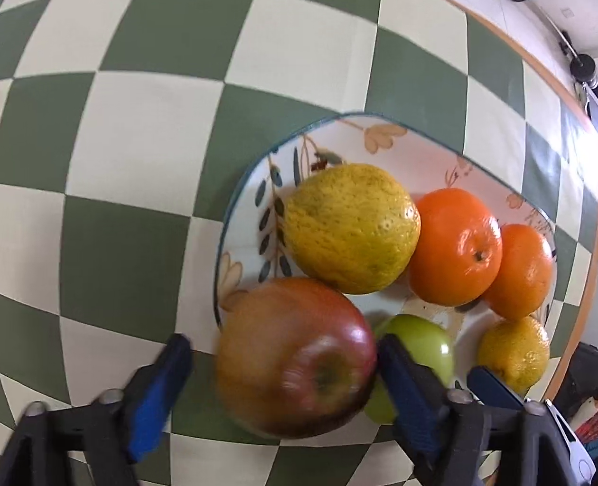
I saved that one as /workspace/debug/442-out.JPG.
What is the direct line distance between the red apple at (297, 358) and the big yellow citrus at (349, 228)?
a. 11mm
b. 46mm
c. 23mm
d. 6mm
b. 46mm
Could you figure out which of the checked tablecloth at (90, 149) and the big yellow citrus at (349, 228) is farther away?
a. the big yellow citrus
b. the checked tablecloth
b. the checked tablecloth
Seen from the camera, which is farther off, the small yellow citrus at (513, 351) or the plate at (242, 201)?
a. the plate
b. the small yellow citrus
b. the small yellow citrus
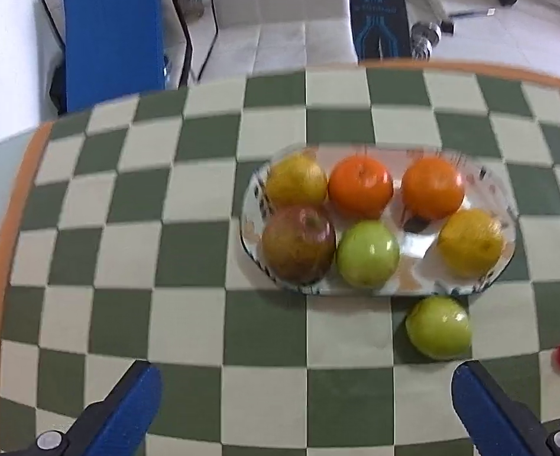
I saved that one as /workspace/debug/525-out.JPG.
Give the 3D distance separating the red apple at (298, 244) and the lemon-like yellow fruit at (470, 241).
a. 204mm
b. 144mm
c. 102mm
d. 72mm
b. 144mm
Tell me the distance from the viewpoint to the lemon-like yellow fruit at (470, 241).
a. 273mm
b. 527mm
a. 273mm
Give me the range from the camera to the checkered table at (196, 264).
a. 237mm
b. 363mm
b. 363mm
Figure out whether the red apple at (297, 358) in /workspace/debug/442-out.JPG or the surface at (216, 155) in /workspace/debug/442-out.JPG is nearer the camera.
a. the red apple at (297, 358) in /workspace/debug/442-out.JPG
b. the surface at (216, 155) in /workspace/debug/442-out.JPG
a. the red apple at (297, 358) in /workspace/debug/442-out.JPG
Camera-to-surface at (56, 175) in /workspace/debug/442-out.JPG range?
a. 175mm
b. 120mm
b. 120mm
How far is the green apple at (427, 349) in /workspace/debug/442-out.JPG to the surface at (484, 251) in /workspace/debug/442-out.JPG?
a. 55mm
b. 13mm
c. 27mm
a. 55mm
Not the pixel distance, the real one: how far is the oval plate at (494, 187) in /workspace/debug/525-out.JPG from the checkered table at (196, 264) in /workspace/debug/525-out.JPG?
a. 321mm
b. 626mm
a. 321mm
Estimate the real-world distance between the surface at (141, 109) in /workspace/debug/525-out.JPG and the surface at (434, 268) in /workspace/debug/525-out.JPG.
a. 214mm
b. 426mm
b. 426mm
